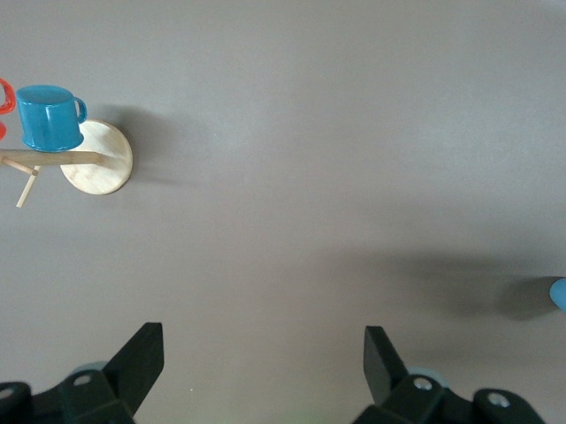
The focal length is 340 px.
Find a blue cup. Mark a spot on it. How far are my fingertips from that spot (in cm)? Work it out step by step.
Where the fingertips would meet: pixel (264, 345), depth ≈ 16.4 cm
Blue cup: pixel (49, 118), depth ≈ 45.3 cm
Forward = object depth - fingertip depth = 45.3 - 16.4 = 28.9 cm
Right of the fingertips ≈ -30.4 cm
Down from the fingertips ≈ -19.2 cm
Total distance = √(forward² + right² + down²) = √(28.9² + (-30.4)² + (-19.2)²) = 46.1 cm
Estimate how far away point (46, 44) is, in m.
0.585
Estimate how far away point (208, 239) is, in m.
0.631
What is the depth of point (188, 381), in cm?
68.4
